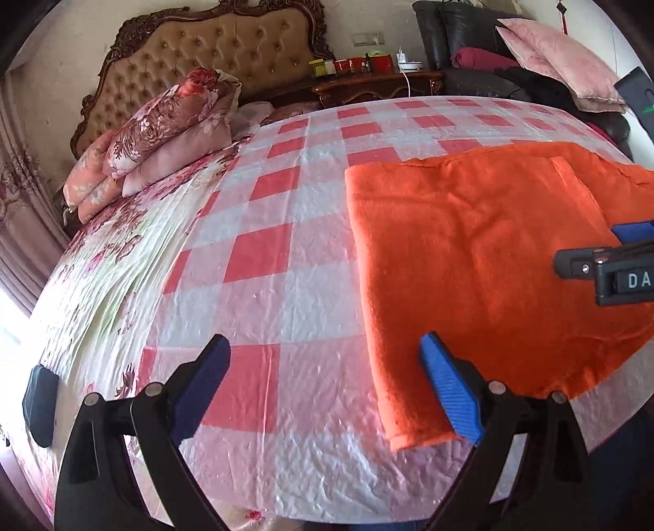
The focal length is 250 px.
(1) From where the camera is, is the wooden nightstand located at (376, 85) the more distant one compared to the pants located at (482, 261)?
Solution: yes
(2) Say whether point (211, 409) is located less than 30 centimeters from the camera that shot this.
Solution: yes
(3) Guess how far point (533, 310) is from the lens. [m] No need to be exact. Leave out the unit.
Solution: 0.10
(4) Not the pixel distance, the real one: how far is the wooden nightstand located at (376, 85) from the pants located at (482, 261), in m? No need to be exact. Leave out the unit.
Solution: 1.03
